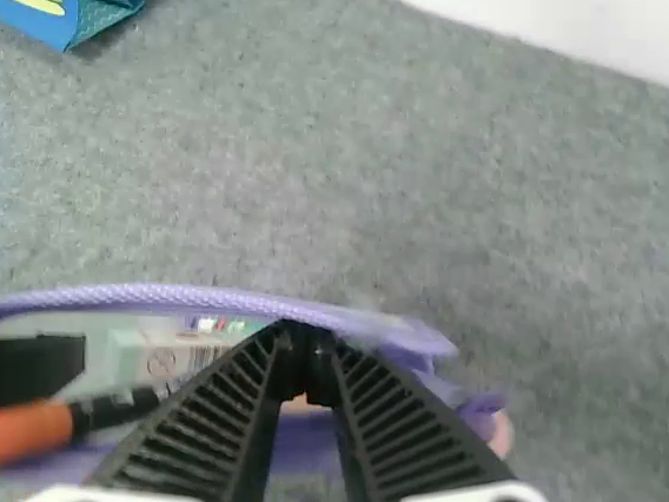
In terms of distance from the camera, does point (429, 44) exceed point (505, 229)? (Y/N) Y
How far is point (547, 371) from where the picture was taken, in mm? 289 mm
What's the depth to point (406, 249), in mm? 332 mm
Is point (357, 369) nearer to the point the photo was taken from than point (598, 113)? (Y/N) Y
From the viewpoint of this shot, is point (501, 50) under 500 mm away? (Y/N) Y
